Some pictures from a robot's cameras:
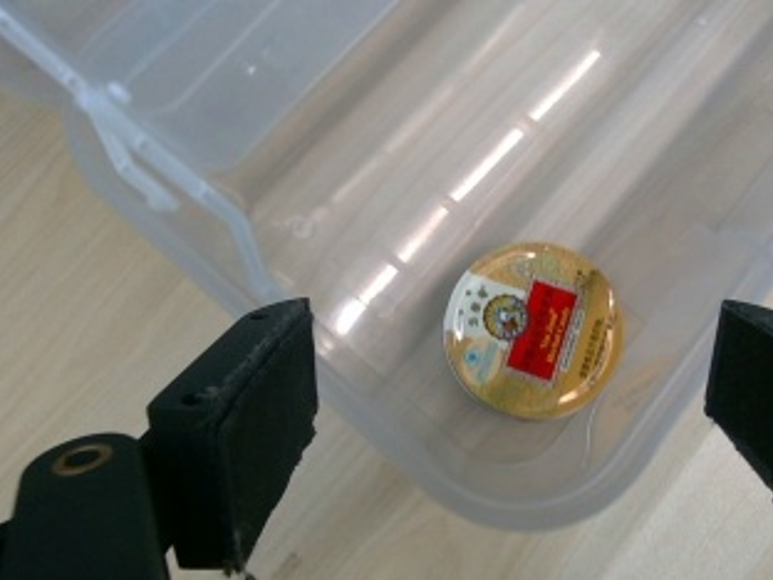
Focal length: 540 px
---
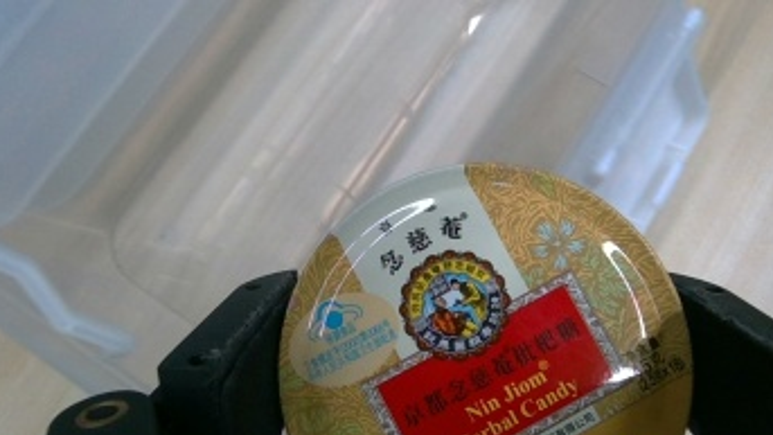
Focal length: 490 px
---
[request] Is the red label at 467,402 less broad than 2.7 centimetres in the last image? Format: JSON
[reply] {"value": true}
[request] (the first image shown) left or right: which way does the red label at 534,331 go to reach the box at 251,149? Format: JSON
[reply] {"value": "left"}
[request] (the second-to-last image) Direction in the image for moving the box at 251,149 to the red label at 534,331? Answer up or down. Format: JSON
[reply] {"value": "down"}
